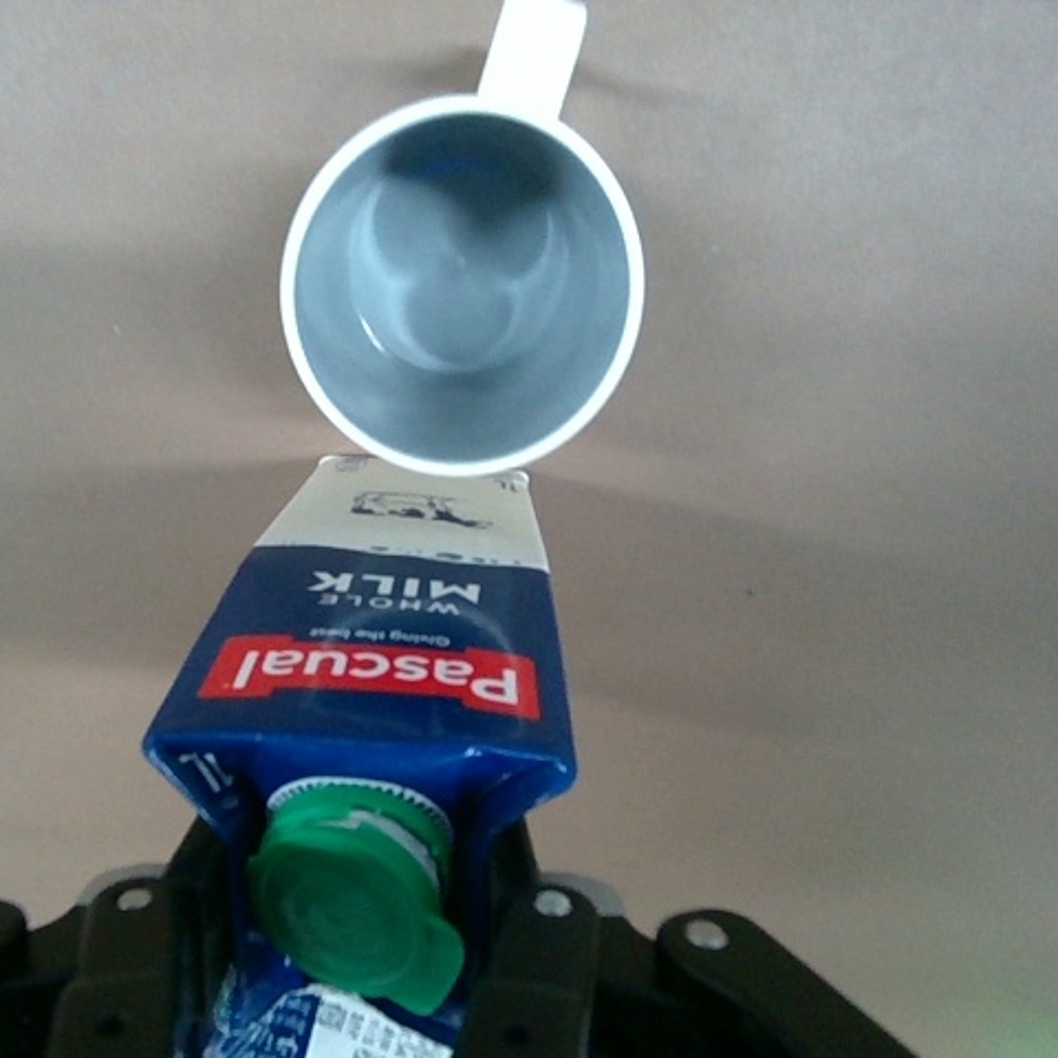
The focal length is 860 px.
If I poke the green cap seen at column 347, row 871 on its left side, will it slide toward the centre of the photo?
yes
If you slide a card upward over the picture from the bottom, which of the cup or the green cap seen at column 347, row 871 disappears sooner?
the green cap
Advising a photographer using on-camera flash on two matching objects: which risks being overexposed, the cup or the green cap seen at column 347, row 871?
the green cap
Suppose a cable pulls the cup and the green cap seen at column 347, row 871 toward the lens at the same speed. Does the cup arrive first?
no
